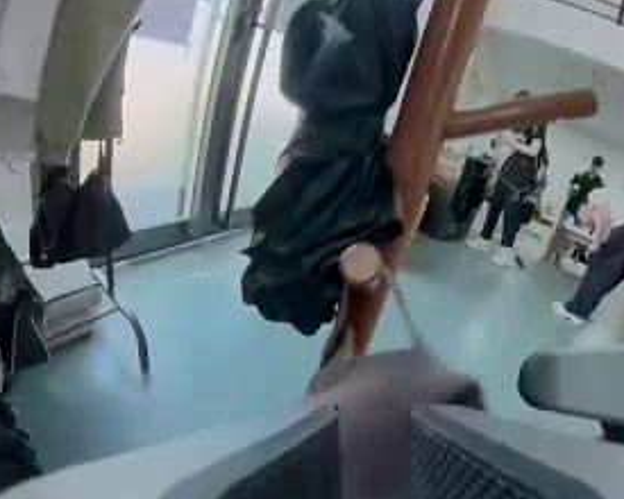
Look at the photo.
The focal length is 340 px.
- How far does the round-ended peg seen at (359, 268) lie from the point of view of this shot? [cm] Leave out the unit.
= 18.4
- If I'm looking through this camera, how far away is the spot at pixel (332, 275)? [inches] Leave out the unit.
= 8.2
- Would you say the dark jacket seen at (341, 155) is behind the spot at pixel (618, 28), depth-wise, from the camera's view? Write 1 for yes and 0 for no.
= 0
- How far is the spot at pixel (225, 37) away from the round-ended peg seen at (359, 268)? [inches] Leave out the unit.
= 62.6
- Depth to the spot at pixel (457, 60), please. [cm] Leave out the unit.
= 16.6
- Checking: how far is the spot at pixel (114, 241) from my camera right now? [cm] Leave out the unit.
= 91.3
